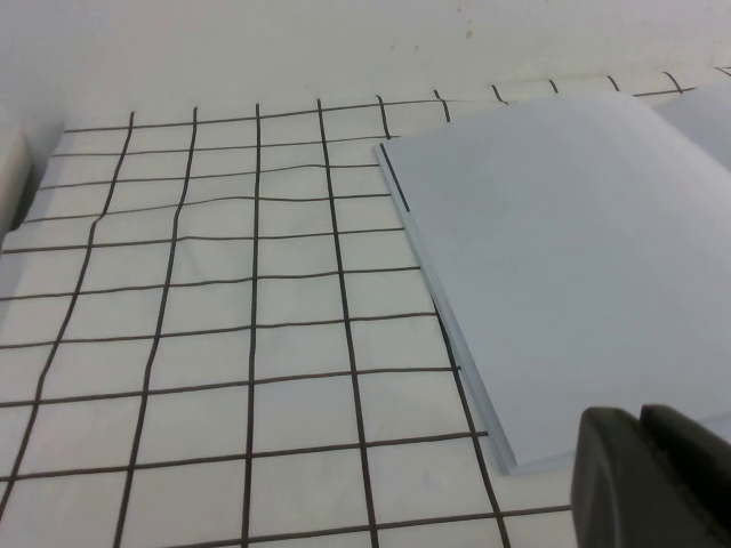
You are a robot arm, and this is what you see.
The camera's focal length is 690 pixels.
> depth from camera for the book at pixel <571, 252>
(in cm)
40.1 cm
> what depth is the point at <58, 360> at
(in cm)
36.0 cm
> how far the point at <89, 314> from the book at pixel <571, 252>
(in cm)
27.6 cm
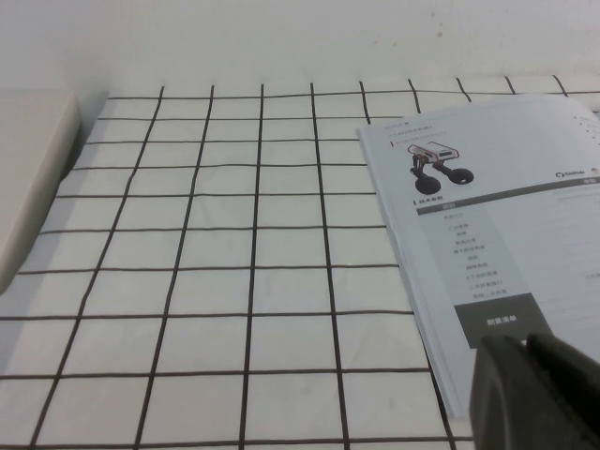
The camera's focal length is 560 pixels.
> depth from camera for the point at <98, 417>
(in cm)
29.4 cm
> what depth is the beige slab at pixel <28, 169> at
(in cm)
46.3 cm
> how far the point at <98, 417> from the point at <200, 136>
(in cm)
27.8 cm
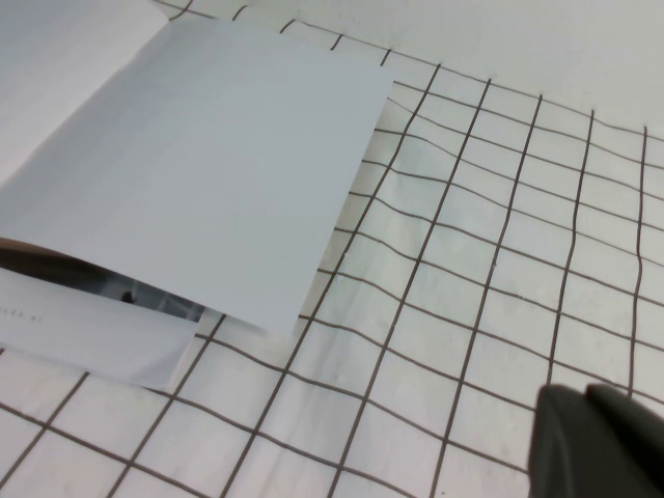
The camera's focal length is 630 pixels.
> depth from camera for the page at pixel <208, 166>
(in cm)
41.8 cm
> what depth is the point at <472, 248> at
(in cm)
43.2 cm
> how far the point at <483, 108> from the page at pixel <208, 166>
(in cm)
25.5 cm
